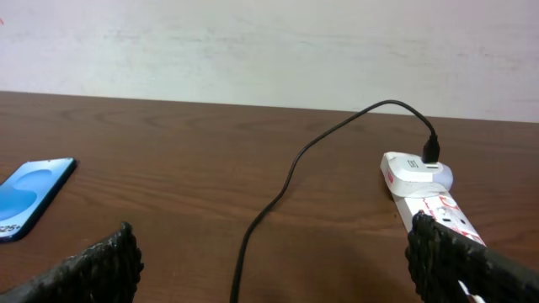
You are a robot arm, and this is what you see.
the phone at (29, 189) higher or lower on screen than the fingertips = Higher
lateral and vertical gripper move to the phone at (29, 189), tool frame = Left by 13 inches / down by 5 inches
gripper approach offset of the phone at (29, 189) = 9 inches
